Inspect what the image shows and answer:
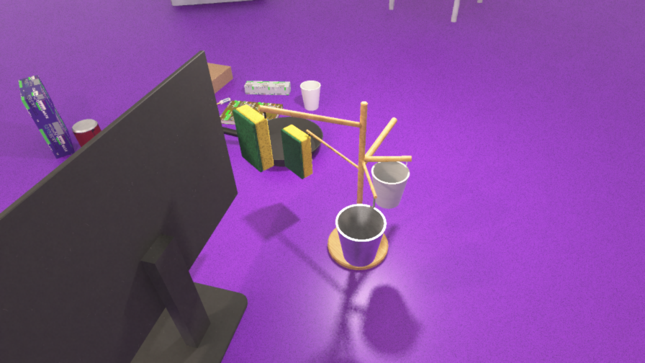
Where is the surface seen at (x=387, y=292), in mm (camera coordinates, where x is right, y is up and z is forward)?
(143, -243, 862)

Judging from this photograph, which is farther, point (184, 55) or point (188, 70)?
point (184, 55)

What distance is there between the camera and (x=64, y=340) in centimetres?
48.1

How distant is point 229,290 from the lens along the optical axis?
0.866 metres

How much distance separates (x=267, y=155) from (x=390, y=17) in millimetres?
1785

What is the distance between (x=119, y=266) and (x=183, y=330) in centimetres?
23.7

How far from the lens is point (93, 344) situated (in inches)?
20.90

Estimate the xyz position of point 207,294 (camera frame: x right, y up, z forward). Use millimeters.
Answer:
(-252, -249, 859)

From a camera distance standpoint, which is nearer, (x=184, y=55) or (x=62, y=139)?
(x=62, y=139)

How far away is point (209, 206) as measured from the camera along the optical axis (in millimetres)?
783

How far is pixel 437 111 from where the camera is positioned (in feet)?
4.658

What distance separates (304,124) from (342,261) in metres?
0.574

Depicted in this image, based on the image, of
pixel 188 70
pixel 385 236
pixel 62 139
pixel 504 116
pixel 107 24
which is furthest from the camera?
pixel 107 24

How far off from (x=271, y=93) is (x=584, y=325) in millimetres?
1227

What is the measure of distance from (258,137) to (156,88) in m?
0.167

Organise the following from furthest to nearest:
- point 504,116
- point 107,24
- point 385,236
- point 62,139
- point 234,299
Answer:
point 107,24 > point 504,116 > point 62,139 > point 385,236 > point 234,299

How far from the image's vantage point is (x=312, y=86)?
1.447m

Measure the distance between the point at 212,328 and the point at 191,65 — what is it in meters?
0.513

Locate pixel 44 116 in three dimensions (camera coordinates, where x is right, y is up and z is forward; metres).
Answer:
(-0.841, 0.197, 1.184)

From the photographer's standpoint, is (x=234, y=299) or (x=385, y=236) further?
(x=385, y=236)

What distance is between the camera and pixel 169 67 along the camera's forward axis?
1.769 m

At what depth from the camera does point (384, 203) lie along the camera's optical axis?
78.1 cm

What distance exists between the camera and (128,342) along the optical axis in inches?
23.68
